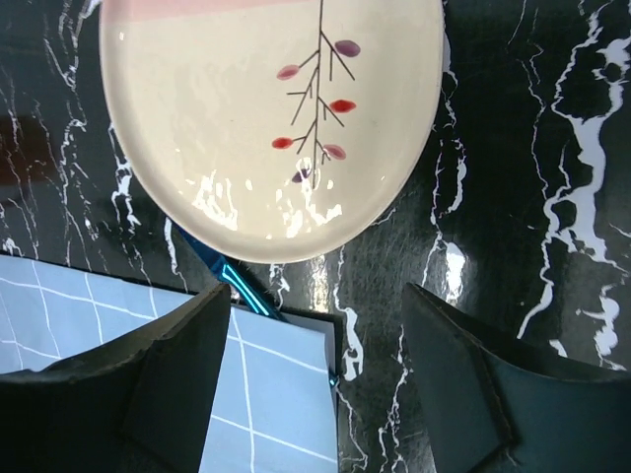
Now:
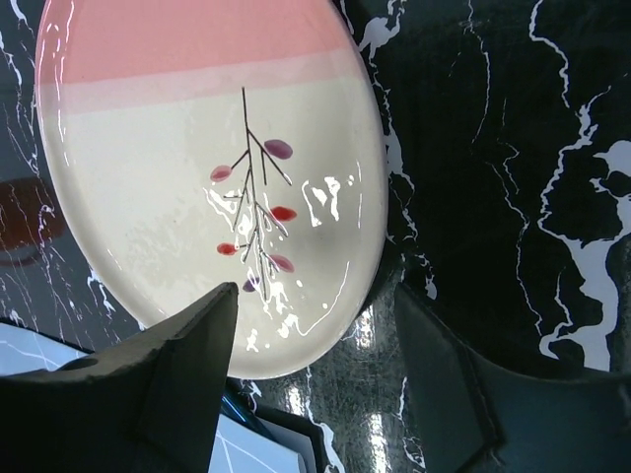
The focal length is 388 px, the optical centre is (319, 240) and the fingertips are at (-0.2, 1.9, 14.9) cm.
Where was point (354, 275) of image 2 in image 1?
[400, 160]
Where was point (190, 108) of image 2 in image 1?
[267, 12]
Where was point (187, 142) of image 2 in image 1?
[259, 44]
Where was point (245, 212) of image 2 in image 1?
[306, 106]
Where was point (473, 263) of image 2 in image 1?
[499, 143]
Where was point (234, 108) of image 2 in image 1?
[310, 12]
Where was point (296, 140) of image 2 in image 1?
[364, 40]
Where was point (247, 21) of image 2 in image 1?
out of view
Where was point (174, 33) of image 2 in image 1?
out of view
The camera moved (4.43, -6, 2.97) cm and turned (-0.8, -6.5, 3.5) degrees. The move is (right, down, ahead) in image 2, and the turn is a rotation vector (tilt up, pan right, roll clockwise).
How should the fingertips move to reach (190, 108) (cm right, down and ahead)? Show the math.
Same point in image 1: (267, 12)
Lens distortion: small
With the camera's turn undone = (267, 12) rotated by (0.8, 6.5, -3.5) degrees = (297, 9)
Disparity in x = 297 - 190 = 107 px
Pixels from centre = 297 - 319 = -22 px
Depth = (focal length * move right - pixels from centre * move ahead) / disparity = (388 * 4.43 - (-22) * 2.97) / 107 = (1718.84 - (-65.34)) / 107 = 1784.18 / 107 = 16.7 cm
Right of the camera = (x - centre x) * depth / focal length = (190 - 319) * 16.7 / 388 = -5.6 cm
Down from the camera = (y - centre y) * depth / focal length = (108 - 240) * 16.7 / 388 = -5.7 cm
From the fingertips = (right, down, depth) - fingertips = (-5.6, -5.7, 16.7) - (-0.2, 1.9, 14.9) = (-5.4, -7.6, 1.8) cm
Is that point where the fingertips would close? no
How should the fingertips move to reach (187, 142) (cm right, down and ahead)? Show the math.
Same point in image 1: (259, 44)
Lens distortion: small
With the camera's turn undone = (259, 44) rotated by (0.8, 6.5, -3.5) degrees = (291, 42)
Disparity in x = 291 - 187 = 104 px
Pixels from centre = 291 - 319 = -28 px
Depth = (focal length * move right - pixels from centre * move ahead) / disparity = (388 * 4.43 - (-28) * 2.97) / 104 = (1718.84 - (-83.16)) / 104 = 1802 / 104 = 17.3 cm
Right of the camera = (x - centre x) * depth / focal length = (187 - 319) * 17.3 / 388 = -5.9 cm
Down from the camera = (y - centre y) * depth / focal length = (142 - 240) * 17.3 / 388 = -4.4 cm
From the fingertips = (right, down, depth) - fingertips = (-5.9, -4.4, 17.3) - (-0.2, 1.9, 14.9) = (-5.7, -6.3, 2.4) cm
Is that point where the fingertips would close? no
